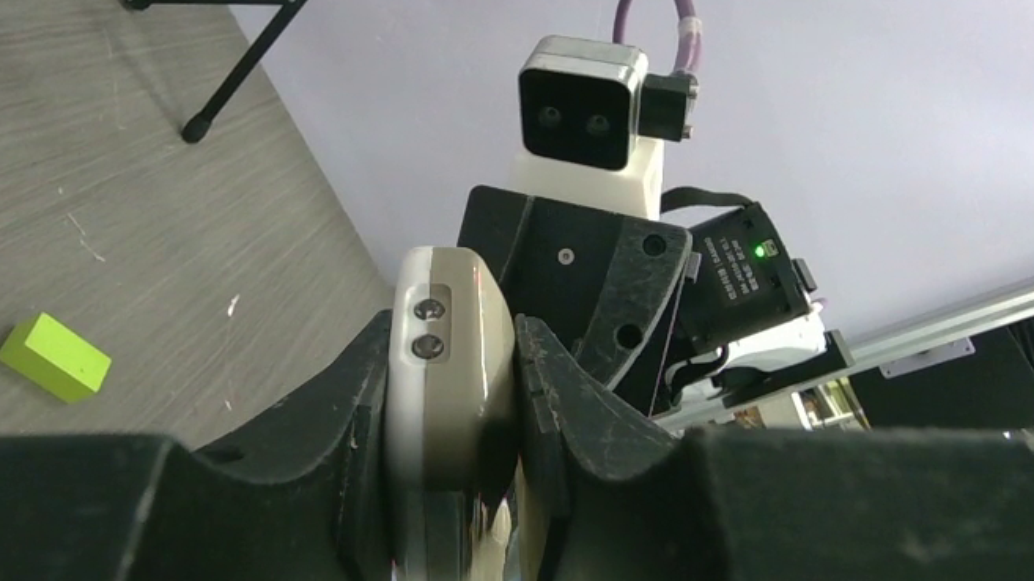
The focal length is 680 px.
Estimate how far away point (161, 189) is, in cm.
55.0
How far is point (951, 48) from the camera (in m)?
0.730
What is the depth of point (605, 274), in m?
0.225
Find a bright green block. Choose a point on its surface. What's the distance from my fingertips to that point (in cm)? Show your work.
Where the fingertips would meet: pixel (451, 320), depth ≈ 14.9 cm
Bright green block: pixel (55, 359), depth ≈ 37.7 cm
Forward = object depth − fingertip depth = 37.7 − 14.9 = 22.8 cm
Right of the fingertips ≈ -22.6 cm
Down from the fingertips ≈ 5.1 cm
Straight-line distance = √(forward² + right² + down²) = √(22.8² + (-22.6)² + 5.1²) = 32.5 cm
